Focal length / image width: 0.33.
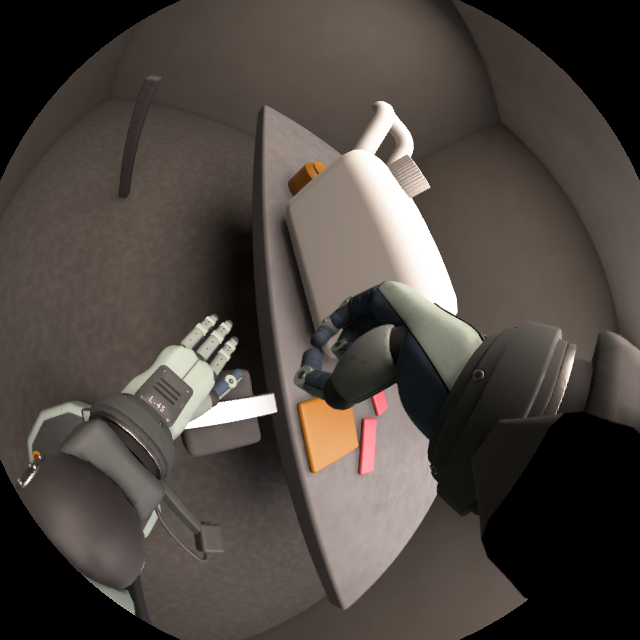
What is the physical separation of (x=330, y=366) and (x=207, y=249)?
3.329 ft

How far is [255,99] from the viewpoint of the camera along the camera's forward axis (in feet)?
3.739

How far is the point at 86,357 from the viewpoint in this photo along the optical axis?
0.456 metres

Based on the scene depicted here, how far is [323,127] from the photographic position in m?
1.623

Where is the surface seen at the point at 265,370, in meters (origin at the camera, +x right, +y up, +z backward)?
(-0.094, -0.087, -0.349)

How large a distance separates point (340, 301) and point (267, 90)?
2312mm

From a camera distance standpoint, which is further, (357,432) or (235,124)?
(235,124)

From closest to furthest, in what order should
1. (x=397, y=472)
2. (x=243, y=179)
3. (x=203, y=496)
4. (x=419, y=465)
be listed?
(x=397, y=472), (x=419, y=465), (x=203, y=496), (x=243, y=179)

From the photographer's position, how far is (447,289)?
26.1cm

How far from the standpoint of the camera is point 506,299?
1507 millimetres

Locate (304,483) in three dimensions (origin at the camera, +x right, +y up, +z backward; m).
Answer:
(-0.026, -0.272, -0.275)

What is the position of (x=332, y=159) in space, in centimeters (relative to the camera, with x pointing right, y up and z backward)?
(6.0, 77.0, -80.3)

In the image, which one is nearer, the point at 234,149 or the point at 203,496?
the point at 203,496

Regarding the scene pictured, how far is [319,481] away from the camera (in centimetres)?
29.3

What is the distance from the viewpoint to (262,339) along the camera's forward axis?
1.177 feet

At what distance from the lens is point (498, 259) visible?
5.090ft

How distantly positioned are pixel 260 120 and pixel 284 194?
0.511 meters

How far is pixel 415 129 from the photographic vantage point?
161.5 cm

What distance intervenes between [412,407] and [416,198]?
292.6 cm

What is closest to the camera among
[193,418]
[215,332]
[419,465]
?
[193,418]

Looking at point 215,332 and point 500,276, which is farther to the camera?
point 500,276

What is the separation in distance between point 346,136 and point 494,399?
2.772 metres

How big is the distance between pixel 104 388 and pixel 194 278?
688mm
